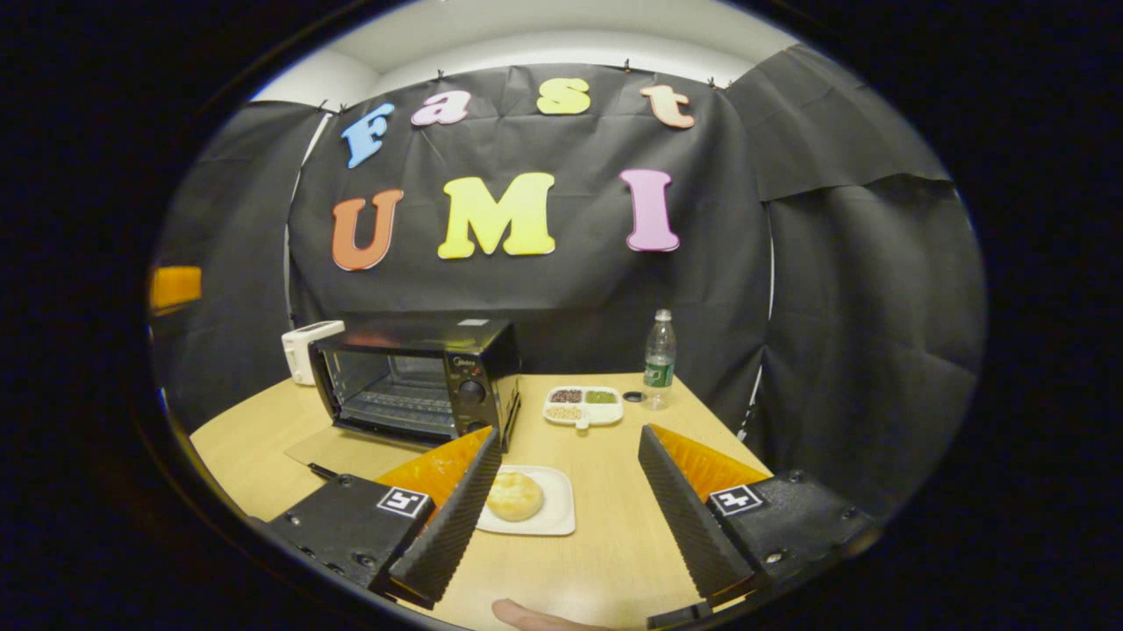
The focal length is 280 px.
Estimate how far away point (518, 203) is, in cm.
81.4
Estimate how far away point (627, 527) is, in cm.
24.9
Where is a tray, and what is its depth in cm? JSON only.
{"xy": [590, 413], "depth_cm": 54.5}
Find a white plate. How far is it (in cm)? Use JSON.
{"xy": [551, 522], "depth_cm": 24.9}
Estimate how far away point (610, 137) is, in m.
0.772
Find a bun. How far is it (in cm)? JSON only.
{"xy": [516, 498], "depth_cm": 26.9}
